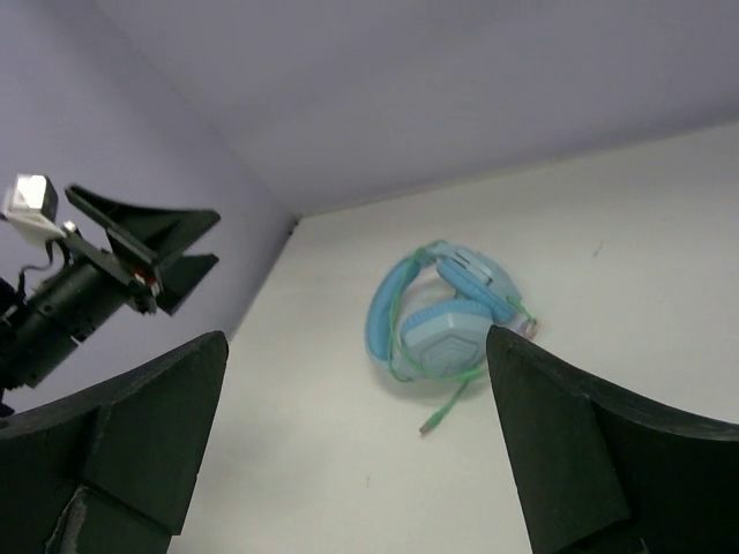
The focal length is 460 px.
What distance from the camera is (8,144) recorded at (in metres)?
0.699

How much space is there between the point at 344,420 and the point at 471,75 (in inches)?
20.40

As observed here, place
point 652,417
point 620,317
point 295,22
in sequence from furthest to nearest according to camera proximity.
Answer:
point 295,22
point 620,317
point 652,417

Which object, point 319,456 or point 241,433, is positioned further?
point 241,433

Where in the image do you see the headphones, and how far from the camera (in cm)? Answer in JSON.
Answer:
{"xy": [445, 328], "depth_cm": 48.2}

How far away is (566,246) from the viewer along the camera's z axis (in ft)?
1.897

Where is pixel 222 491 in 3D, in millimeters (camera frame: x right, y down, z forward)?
(-213, 300, 644)

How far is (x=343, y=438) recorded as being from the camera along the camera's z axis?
0.585 metres

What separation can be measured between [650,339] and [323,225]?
26.61 inches

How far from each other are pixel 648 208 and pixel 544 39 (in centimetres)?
25.1

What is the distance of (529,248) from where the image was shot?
2.004 ft

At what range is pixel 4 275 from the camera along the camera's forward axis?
68.2 centimetres

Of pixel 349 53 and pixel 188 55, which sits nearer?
pixel 349 53

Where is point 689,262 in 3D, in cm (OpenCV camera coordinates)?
(33.3, -1.9, 47.2)

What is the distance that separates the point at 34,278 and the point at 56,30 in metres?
0.423

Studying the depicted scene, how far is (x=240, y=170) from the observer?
1011 mm

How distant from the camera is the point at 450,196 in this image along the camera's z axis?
78.8 centimetres

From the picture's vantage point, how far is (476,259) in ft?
1.731
